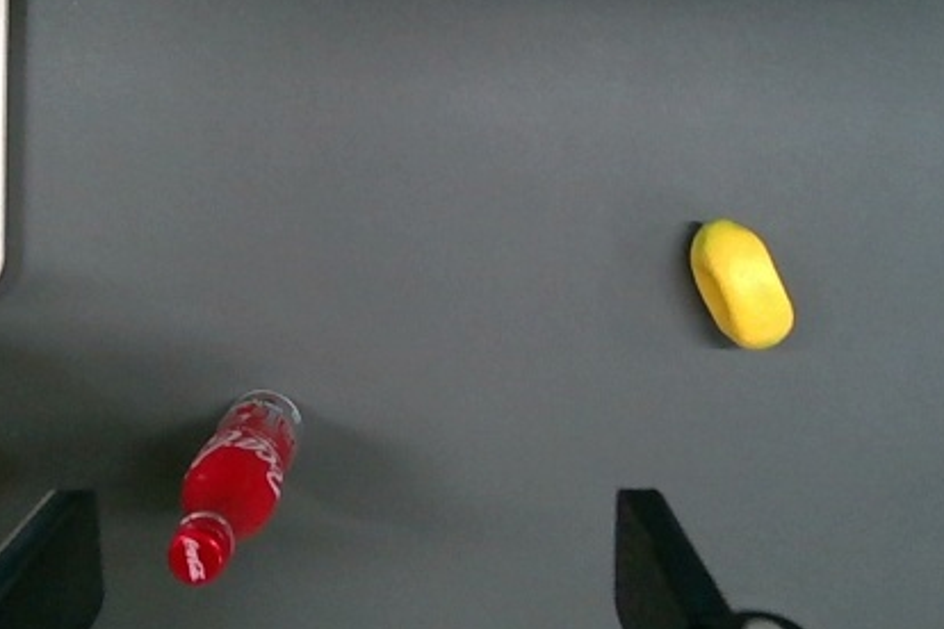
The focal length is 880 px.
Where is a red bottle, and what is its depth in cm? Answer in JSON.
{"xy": [238, 472], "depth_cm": 47.2}
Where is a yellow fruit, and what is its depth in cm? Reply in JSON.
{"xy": [735, 272], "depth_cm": 54.0}
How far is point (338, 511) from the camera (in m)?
0.606
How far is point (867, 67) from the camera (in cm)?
58.1
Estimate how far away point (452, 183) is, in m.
0.588
